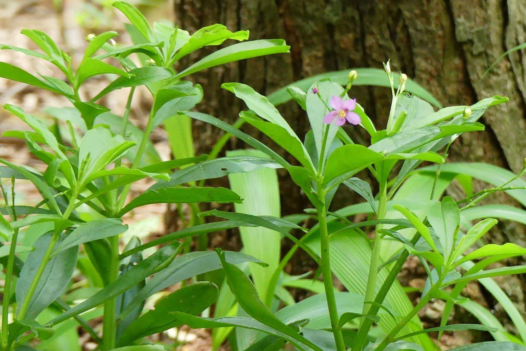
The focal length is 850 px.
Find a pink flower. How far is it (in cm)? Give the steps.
Pixel: (342, 111)
Edge pixels: (329, 112), (359, 116)
Span in pixels = √((359 - 329)² + (116 - 112)²) = 30 px
Real span ≈ 1.6 cm
Depth = focal length × real span / span in pixels = 850 × 1.6 / 30 = 45.3 cm
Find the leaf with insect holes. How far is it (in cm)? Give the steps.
Pixel: (182, 196)
Edge pixels: (118, 213), (236, 194)
Span in pixels = √((236 - 118)² + (213 - 194)²) = 120 px
Real span ≈ 6.7 cm
Depth = focal length × real span / span in pixels = 850 × 6.7 / 120 = 47.5 cm
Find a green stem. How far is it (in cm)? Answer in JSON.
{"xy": [334, 317], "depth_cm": 45.7}
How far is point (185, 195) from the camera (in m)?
0.480
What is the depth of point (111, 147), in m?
0.457
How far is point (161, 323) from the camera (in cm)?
51.2
